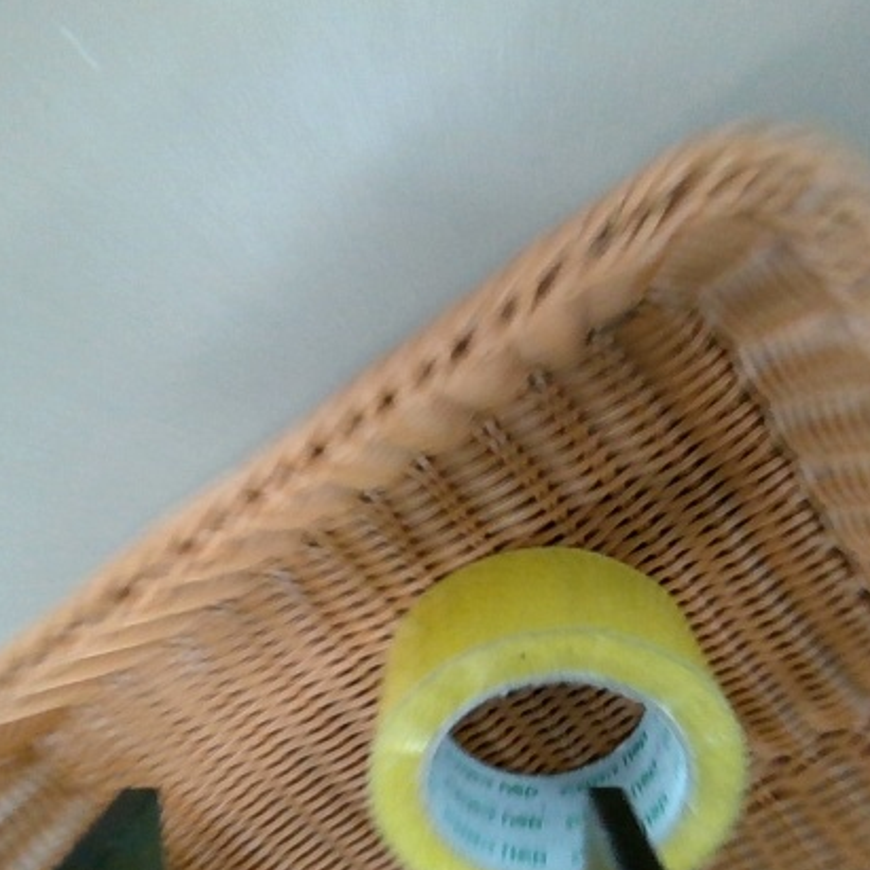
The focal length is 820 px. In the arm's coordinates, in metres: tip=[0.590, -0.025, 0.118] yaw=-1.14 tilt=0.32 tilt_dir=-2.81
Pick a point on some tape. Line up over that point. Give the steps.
Tape: at (492, 839)
Spot straight below the gripper: (404, 555)
Gap right in the picture ≈ 0.028 m
Gap up in the picture ≈ -0.085 m
Picture right, in the arm's axes = (cos(yaw), sin(yaw)) = (cos(-1.14), sin(-1.14)) = (0.418, -0.909)
Picture up, in the arm's axes = (-sin(yaw), cos(yaw)) = (0.909, 0.418)
Move = gap right × picture right + gap up × picture up = 0.028 × (0.418, -0.909) + (-0.085) × (0.909, 0.418) = (-0.066, -0.061) m
Goal = tip + move = (0.590, -0.025) + (-0.066, -0.061) = (0.524, -0.086) m
Distance to move = √((-0.066)² + (-0.061)²) = 0.090 m
Lined up before the move (within 0.02 m)? 0.090 ≥ 0.02, so no
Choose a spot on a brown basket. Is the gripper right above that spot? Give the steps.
Brown basket: at (718, 388)
Spot straight below the gripper: (404, 555)
Gap right in the picture ≈ 0.096 m
Gap up in the picture ≈ 0.054 m
Picture right, in the arm's axes = (cos(yaw), sin(yaw)) = (cos(-1.14), sin(-1.14)) = (0.418, -0.909)
Picture up, in the arm's axes = (-sin(yaw), cos(yaw)) = (0.909, 0.418)
Move = gap right × picture right + gap up × picture up = 0.096 × (0.418, -0.909) + 0.054 × (0.909, 0.418) = (0.089, -0.065) m
Goal = tip + move = (0.590, -0.025) + (0.089, -0.065) = (0.679, -0.090) m
Distance to move = √(0.089² + (-0.065)²) = 0.110 m
Lined up (within 0.02 m)? 0.110 ≥ 0.02, so no
